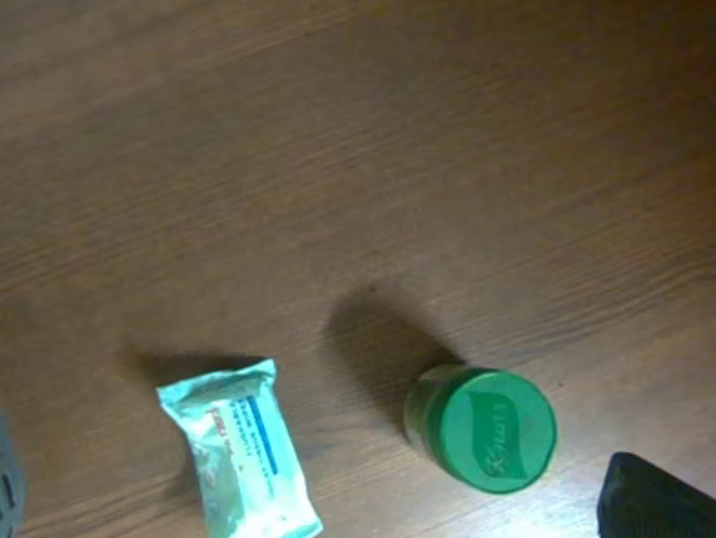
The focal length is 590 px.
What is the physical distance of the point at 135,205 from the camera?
38.9 centimetres

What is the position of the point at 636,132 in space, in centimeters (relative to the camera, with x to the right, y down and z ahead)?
(20.5, -10.1, 45.9)

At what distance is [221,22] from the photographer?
41.4 cm

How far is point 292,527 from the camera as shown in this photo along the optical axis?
35.9 centimetres

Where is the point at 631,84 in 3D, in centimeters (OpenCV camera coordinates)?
(20.3, -13.8, 46.3)

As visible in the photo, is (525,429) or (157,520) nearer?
(525,429)

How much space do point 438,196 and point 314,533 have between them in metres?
0.242

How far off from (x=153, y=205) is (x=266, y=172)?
0.264ft

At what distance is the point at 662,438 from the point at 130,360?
37.1cm

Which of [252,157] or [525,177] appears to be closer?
[252,157]

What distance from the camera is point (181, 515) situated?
1.221 feet

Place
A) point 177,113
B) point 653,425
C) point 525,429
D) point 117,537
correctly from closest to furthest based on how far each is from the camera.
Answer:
point 525,429, point 117,537, point 177,113, point 653,425

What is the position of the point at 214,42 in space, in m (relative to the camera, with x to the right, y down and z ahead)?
(-0.103, -0.161, 0.411)

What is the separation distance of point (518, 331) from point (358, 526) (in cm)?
17.2

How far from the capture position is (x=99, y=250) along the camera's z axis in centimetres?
38.1

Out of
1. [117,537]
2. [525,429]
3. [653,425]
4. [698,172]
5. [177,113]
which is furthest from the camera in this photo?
[698,172]

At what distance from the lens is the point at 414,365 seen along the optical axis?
41.0cm

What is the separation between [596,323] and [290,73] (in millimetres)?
280

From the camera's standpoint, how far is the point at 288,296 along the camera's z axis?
400 mm

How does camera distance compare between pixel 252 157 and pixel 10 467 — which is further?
pixel 252 157

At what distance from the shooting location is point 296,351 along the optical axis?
0.397m

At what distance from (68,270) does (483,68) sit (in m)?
0.327

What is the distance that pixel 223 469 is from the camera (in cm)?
34.4
